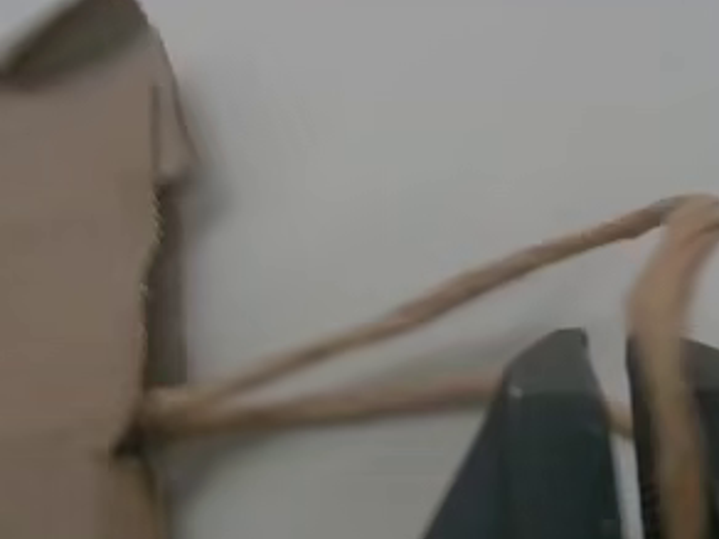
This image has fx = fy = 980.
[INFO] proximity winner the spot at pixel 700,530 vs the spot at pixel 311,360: The spot at pixel 700,530.
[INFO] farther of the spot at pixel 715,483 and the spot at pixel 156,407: The spot at pixel 156,407.
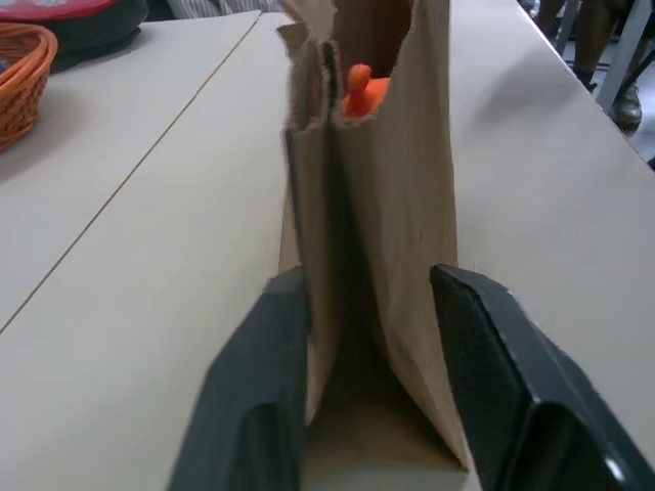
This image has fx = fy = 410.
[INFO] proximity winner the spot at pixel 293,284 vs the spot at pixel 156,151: The spot at pixel 293,284.
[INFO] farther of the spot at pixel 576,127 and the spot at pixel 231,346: The spot at pixel 576,127.
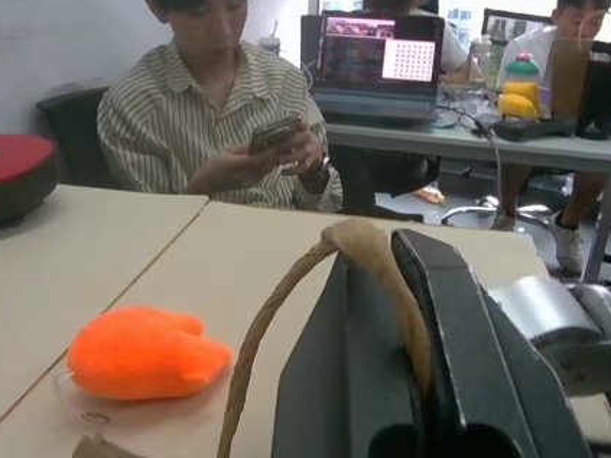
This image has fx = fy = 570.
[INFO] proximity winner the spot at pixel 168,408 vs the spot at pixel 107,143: The spot at pixel 168,408.
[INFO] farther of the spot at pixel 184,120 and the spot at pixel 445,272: The spot at pixel 184,120.
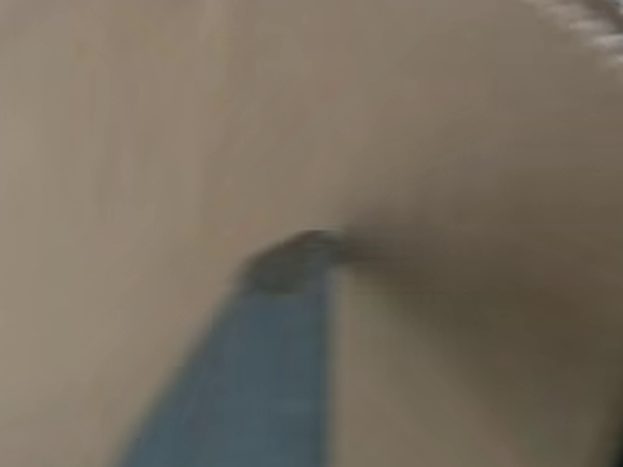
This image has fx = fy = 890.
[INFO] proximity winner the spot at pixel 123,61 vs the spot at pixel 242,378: The spot at pixel 242,378.
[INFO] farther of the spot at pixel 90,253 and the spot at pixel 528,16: The spot at pixel 90,253.
